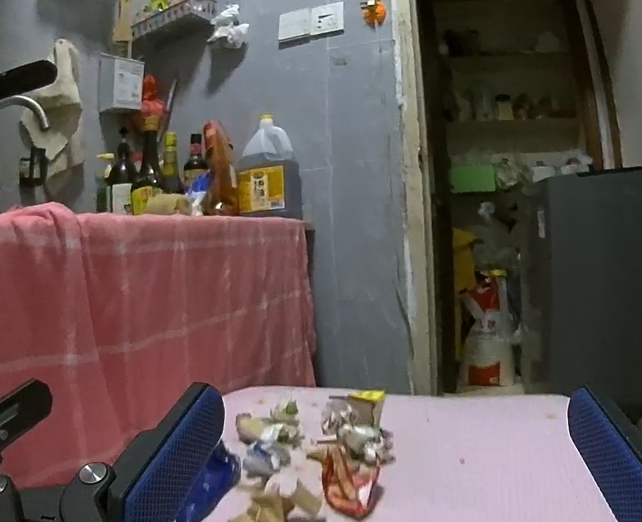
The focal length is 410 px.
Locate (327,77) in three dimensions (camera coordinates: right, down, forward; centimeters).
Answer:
(0.4, -43.3, 90.6)

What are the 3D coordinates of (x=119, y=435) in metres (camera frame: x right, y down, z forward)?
(-0.235, 0.191, 0.393)

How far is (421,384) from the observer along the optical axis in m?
0.88

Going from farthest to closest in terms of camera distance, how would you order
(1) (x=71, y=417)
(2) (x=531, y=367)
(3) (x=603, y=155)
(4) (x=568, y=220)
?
(3) (x=603, y=155)
(2) (x=531, y=367)
(4) (x=568, y=220)
(1) (x=71, y=417)

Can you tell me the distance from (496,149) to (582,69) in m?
0.68

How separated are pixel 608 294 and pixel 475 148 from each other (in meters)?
1.21

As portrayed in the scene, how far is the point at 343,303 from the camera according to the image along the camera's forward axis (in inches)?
36.44

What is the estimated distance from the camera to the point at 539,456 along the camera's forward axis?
0.29 m

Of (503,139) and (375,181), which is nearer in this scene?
(375,181)

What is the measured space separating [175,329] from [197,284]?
71 millimetres

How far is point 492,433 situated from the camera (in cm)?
35.4

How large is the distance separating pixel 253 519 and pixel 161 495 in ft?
0.68

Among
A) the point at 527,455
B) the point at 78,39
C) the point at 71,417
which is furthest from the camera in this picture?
the point at 78,39

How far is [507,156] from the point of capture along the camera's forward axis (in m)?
1.94

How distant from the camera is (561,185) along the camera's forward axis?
41.07 inches

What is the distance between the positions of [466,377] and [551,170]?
112.8 centimetres

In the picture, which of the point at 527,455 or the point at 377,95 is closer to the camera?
the point at 527,455

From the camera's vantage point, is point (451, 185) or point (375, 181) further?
point (451, 185)

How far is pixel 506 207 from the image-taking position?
5.409ft

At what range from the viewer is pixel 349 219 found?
0.91 meters

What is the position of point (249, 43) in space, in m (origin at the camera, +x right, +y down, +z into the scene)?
(-0.212, -0.575, 0.976)

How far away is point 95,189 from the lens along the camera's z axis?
94.3cm

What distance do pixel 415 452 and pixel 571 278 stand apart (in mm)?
969
